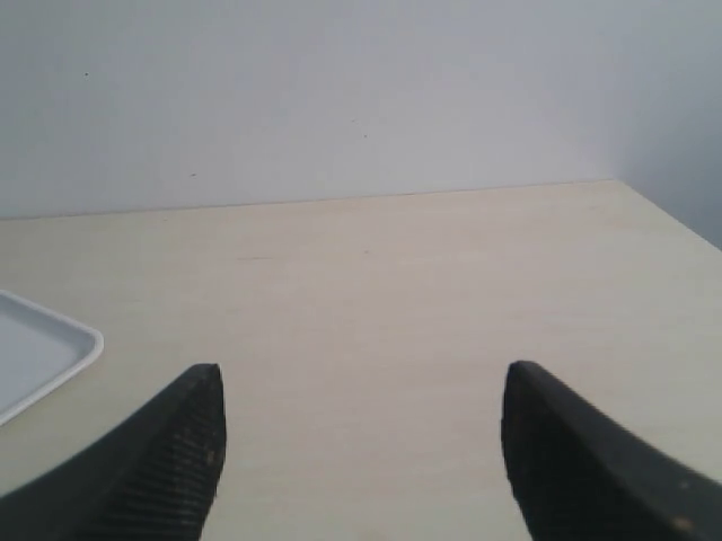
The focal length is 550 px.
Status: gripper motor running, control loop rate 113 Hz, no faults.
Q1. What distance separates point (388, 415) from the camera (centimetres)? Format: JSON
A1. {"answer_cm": 36.3}

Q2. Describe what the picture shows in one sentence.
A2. Two dark gripper fingers reach in over a mostly empty pale wooden surface, with part of a light grey tray at the left and a plain grey-blue backdrop behind.

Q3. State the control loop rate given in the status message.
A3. 113 Hz

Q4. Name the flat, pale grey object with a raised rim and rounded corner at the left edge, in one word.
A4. Tray

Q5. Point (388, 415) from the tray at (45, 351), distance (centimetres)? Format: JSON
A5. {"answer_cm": 26.3}

